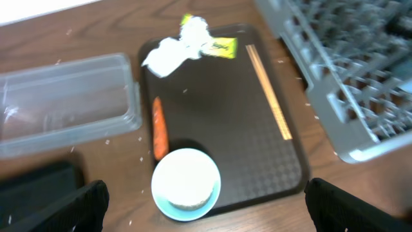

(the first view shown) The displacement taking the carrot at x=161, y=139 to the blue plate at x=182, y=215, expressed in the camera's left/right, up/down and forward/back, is 4.6cm to the right, 12.9cm down and 4.0cm back.
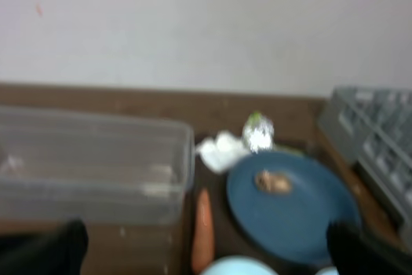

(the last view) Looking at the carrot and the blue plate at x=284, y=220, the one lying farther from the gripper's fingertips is the blue plate.
